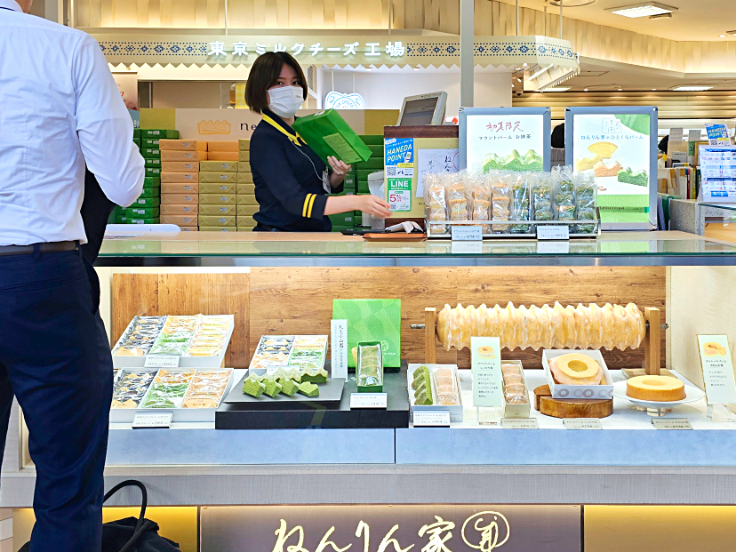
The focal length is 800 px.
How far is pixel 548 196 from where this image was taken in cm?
248

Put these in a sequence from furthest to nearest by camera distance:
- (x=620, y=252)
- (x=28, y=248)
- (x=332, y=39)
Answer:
(x=332, y=39) → (x=620, y=252) → (x=28, y=248)

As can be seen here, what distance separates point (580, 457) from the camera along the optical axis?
7.55 feet

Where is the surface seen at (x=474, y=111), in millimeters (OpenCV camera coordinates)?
(362, -560, 2742)

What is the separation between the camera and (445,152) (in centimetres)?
279

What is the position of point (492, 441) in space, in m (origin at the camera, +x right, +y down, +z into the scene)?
(0.36, 0.48, 2.31)

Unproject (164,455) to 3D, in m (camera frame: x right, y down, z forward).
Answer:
(-0.59, 0.52, 2.34)

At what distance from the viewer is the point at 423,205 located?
274 cm

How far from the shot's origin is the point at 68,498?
1.81 metres

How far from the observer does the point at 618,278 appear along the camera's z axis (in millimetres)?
2842

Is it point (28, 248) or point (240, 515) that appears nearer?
point (28, 248)

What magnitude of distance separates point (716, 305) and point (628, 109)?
72cm

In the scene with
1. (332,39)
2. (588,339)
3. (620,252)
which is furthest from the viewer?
(332,39)

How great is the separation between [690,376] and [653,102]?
13879 mm

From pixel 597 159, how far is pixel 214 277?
1391 millimetres

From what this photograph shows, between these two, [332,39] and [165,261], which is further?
[332,39]

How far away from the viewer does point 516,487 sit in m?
2.27

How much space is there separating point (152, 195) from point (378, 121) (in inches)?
86.8

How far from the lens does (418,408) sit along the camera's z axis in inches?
92.8

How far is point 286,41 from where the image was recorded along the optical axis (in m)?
9.17

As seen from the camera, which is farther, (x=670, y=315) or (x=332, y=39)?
(x=332, y=39)

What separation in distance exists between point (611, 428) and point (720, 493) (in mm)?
343

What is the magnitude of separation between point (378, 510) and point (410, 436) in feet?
0.76
